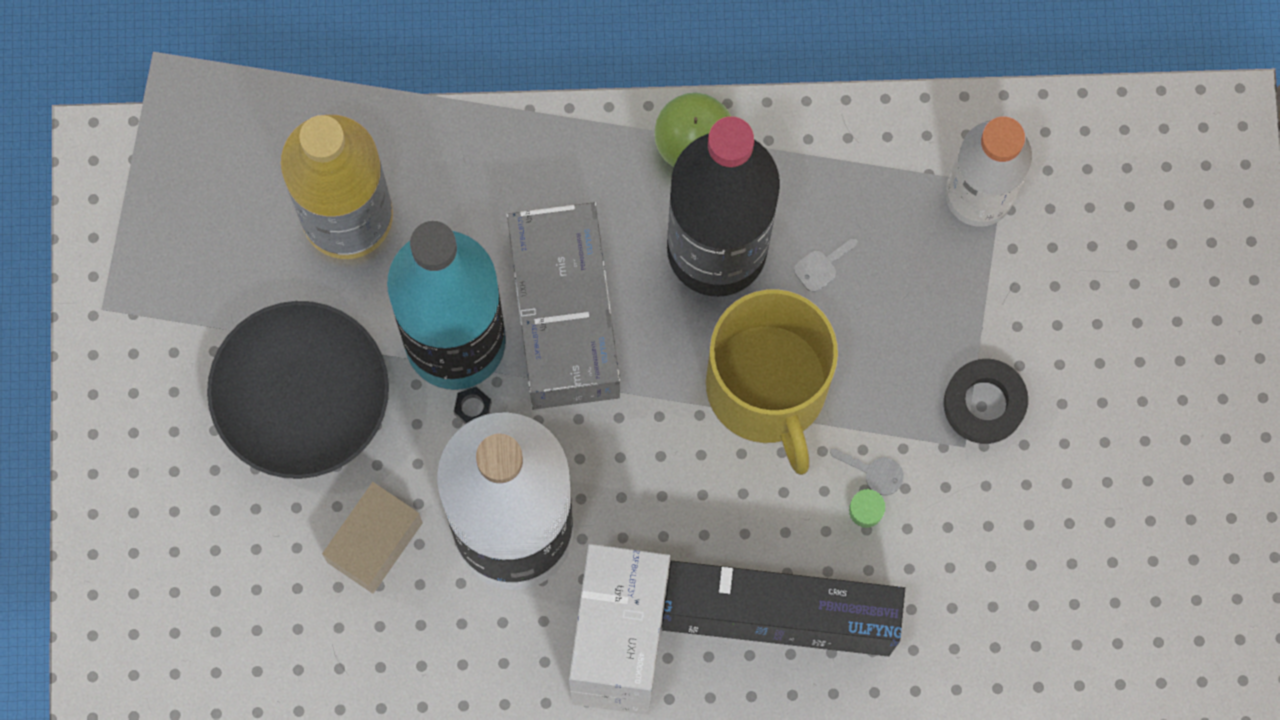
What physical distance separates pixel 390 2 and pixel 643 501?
1.057 m

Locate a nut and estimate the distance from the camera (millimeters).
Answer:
[466,396], 2380 millimeters

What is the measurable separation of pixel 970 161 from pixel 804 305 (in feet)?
0.519

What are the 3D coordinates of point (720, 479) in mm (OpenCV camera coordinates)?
(60, 89, 2382)

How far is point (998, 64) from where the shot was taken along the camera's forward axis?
3.280 meters

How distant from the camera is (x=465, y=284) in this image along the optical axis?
2178 millimetres

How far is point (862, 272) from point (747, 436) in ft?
0.511

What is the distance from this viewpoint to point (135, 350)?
94.42 inches

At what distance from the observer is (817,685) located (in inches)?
92.55

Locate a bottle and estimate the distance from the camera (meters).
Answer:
(447, 307), 2.184 meters

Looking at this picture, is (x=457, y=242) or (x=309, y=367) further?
(x=309, y=367)

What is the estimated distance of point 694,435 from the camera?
2388 millimetres

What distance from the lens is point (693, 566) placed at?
2271mm

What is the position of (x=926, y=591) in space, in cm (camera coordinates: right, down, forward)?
(21.1, 17.0, 236.6)

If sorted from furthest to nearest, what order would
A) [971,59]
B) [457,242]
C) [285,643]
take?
[971,59]
[285,643]
[457,242]

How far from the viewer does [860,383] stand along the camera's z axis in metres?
2.396

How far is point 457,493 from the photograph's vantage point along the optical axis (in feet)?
6.959

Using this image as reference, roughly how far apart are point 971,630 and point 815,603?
154mm
